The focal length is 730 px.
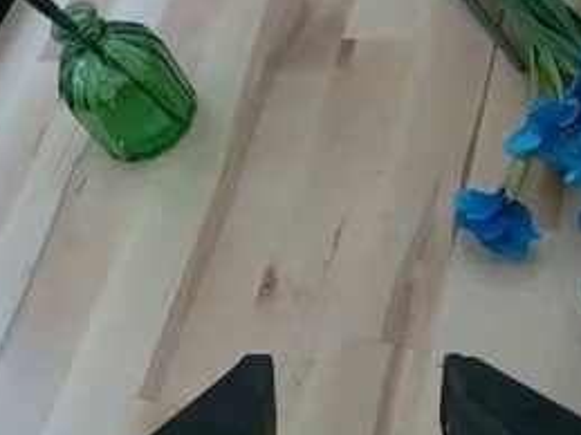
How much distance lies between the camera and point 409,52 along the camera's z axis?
39.7 centimetres

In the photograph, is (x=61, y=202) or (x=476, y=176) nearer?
(x=476, y=176)

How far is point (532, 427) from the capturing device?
0.078 meters

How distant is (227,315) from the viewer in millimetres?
350

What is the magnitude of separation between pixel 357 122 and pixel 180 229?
0.109 metres

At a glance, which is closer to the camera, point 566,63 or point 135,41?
point 566,63

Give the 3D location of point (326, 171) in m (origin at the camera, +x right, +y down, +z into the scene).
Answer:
(0.018, -0.023, 0.374)

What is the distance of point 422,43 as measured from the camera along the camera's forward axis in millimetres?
397

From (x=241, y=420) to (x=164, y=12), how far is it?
1.442 ft

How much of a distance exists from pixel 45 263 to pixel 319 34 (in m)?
0.203

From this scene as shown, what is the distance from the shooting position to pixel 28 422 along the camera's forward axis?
0.354 meters

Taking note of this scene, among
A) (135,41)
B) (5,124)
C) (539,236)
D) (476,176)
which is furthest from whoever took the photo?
(5,124)

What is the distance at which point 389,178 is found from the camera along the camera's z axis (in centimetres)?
36.0

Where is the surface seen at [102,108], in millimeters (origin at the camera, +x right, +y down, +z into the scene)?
(-101, -58, 391)

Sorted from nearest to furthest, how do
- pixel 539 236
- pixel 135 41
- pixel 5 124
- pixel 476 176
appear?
pixel 539 236, pixel 476 176, pixel 135 41, pixel 5 124

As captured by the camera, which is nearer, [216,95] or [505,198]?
[505,198]

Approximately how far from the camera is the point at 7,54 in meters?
0.517

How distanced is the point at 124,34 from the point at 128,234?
0.106 metres

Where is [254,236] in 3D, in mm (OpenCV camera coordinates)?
(-18, 10, 368)

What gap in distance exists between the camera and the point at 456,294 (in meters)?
0.316

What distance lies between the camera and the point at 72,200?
422 mm

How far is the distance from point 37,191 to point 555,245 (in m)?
0.294

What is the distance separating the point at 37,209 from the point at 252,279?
0.154m
